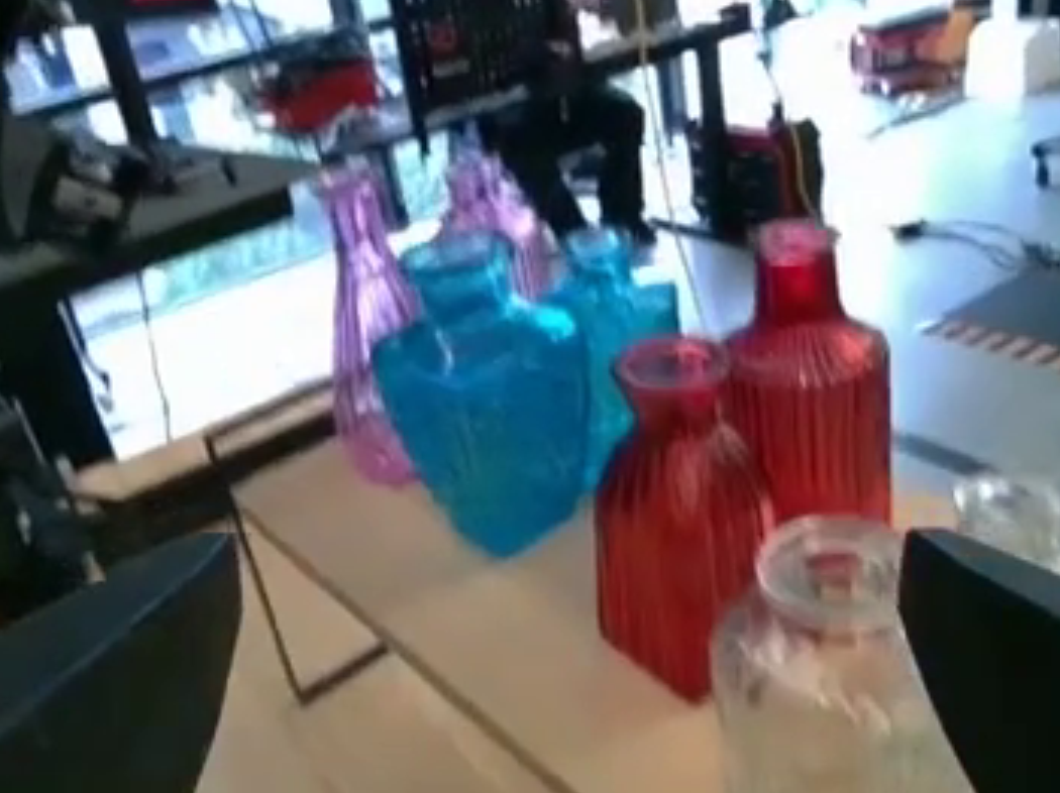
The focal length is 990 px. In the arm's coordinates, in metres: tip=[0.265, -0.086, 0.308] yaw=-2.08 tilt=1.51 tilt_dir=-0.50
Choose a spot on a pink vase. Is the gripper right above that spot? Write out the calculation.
Pink vase: pixel (371, 292)
Going straight down, the gripper lands: below the picture
Error right in the picture ≈ -0.079 m
Error up in the picture ≈ 0.346 m
Picture right, in the arm's axes = (cos(yaw), sin(yaw)) = (cos(-2.08), sin(-2.08)) = (-0.487, -0.873)
Picture up, in the arm's axes = (-sin(yaw), cos(yaw)) = (0.873, -0.487)
Move = error right × picture right + error up × picture up = -0.079 × (-0.487, -0.873) + 0.346 × (0.873, -0.487) = (0.341, -0.100) m
Target = tip + move = (0.265, -0.086) + (0.341, -0.100) = (0.606, -0.186) m
Length of the move = √(0.341² + (-0.100)²) = 0.355 m
Lined up (within 0.02 m)? 0.355 ≥ 0.02, so no
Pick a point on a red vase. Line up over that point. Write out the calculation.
Red vase: pixel (682, 494)
Going straight down, the gripper lands: below the picture
Error right in the picture ≈ 0.031 m
Error up in the picture ≈ 0.174 m
Picture right, in the arm's axes = (cos(yaw), sin(yaw)) = (cos(-2.08), sin(-2.08)) = (-0.487, -0.873)
Picture up, in the arm's axes = (-sin(yaw), cos(yaw)) = (0.873, -0.487)
Move = error right × picture right + error up × picture up = 0.031 × (-0.487, -0.873) + 0.174 × (0.873, -0.487) = (0.137, -0.112) m
Target = tip + move = (0.265, -0.086) + (0.137, -0.112) = (0.402, -0.198) m
Length of the move = √(0.137² + (-0.112)²) = 0.177 m
Lined up before the move (within 0.02 m)? 0.177 ≥ 0.02, so no
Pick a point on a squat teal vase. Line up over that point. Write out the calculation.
Squat teal vase: pixel (480, 370)
Going straight down, the gripper lands: below the picture
Error right in the picture ≈ -0.029 m
Error up in the picture ≈ 0.251 m
Picture right, in the arm's axes = (cos(yaw), sin(yaw)) = (cos(-2.08), sin(-2.08)) = (-0.487, -0.873)
Picture up, in the arm's axes = (-sin(yaw), cos(yaw)) = (0.873, -0.487)
Move = error right × picture right + error up × picture up = -0.029 × (-0.487, -0.873) + 0.251 × (0.873, -0.487) = (0.233, -0.097) m
Target = tip + move = (0.265, -0.086) + (0.233, -0.097) = (0.498, -0.183) m
Length of the move = √(0.233² + (-0.097)²) = 0.252 m
Lined up before the move (within 0.02 m)? 0.252 ≥ 0.02, so no
